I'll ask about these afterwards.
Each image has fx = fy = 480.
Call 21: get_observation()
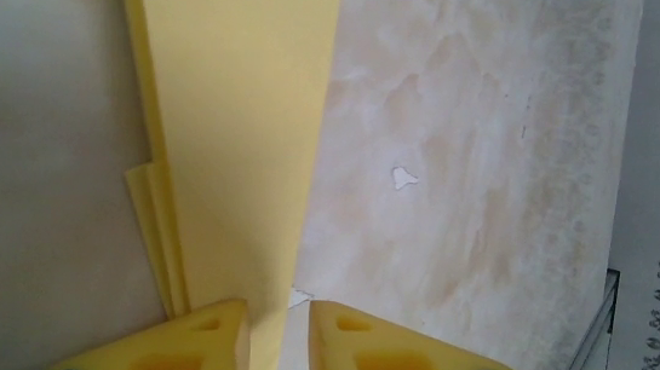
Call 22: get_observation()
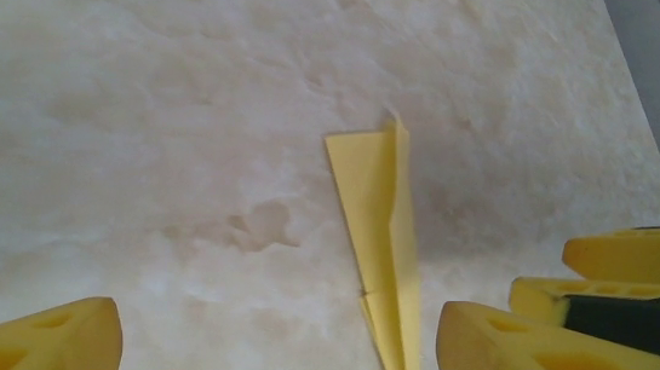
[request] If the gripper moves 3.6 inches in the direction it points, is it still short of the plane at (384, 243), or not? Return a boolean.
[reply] True
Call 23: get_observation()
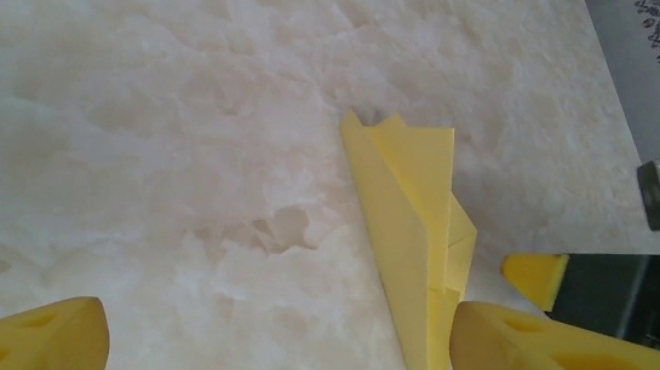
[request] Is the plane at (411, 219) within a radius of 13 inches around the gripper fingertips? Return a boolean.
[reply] True
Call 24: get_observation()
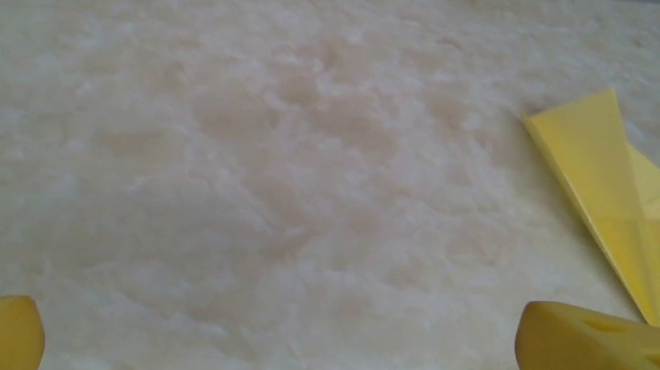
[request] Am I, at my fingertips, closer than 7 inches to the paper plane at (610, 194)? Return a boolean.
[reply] False
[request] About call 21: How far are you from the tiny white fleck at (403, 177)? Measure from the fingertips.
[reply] roughly 2.6 inches
